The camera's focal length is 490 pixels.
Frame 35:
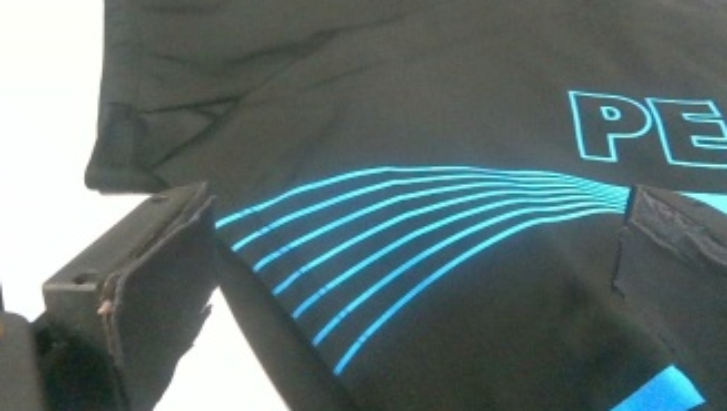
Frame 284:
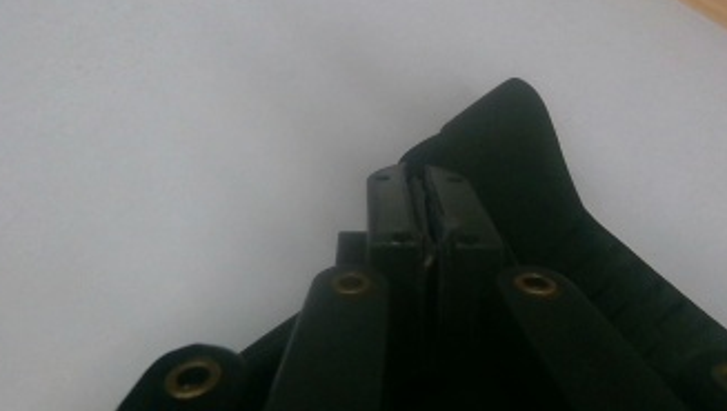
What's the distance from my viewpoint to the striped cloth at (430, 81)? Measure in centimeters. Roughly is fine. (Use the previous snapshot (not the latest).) 21 cm or so.
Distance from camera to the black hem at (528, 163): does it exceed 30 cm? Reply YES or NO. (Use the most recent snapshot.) NO
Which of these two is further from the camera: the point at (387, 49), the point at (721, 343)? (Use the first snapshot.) The point at (387, 49), it's more distant.
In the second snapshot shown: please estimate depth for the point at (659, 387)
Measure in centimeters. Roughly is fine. 5 cm.
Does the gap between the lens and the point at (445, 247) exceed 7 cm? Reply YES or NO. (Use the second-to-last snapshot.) YES
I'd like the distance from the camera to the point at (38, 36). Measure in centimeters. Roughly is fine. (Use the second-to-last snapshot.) Around 25 cm.
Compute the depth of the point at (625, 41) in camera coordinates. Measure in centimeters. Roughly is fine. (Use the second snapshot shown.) It's 18 cm away.
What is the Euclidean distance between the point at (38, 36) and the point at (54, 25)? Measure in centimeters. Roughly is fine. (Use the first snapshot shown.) About 1 cm, straight-line.
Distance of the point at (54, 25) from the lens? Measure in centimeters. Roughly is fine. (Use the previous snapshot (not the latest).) The depth is 25 cm.
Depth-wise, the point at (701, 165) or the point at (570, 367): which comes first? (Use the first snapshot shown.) The point at (570, 367) is closest.
